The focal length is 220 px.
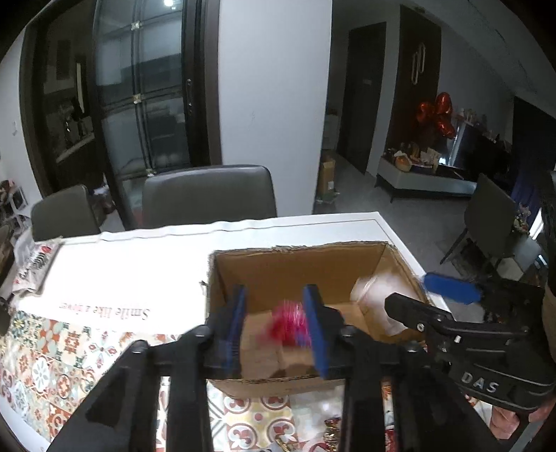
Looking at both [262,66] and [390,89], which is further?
[390,89]

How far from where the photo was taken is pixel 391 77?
5.562 ft

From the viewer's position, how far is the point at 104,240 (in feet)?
1.502

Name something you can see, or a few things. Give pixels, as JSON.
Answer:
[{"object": "pink packet", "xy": [288, 322]}]

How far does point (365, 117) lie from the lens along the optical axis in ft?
7.874

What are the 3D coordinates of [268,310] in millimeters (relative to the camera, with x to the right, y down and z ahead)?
(-15, 135, 327)

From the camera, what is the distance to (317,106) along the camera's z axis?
1.089 m

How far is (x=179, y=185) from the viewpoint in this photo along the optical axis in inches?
20.85

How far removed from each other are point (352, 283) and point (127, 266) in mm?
463

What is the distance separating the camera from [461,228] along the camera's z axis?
184.5 cm

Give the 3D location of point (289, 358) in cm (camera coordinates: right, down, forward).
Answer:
(1.7, 18.5, 26.5)

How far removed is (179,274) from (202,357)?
1.212ft

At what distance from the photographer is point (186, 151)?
1.213 m

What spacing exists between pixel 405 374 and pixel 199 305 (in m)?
0.351

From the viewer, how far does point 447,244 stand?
161.5 cm

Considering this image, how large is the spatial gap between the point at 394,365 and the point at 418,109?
2640mm

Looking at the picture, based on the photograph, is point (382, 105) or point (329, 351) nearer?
point (329, 351)

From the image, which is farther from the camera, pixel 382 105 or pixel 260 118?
pixel 382 105
